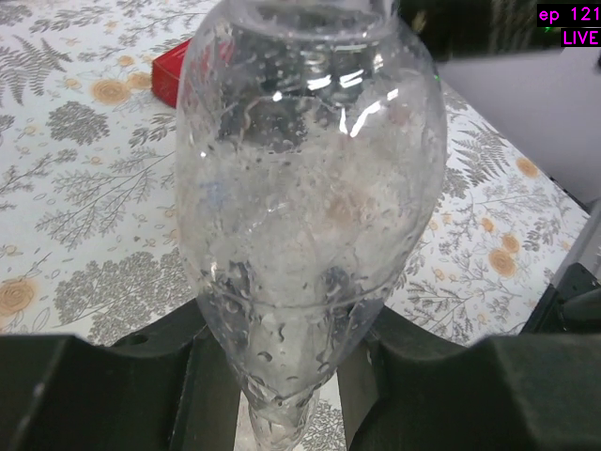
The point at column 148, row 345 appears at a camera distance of 2.8 inches.
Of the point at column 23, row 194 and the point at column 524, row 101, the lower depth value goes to the point at column 23, row 194.
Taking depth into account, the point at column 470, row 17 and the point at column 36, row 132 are 15.9 inches apart.
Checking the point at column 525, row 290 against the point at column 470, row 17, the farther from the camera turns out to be the point at column 525, row 290.
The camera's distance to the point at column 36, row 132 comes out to 14.8 inches.
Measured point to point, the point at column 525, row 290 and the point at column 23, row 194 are 22.6 inches apart.
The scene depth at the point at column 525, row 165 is 23.6 inches.
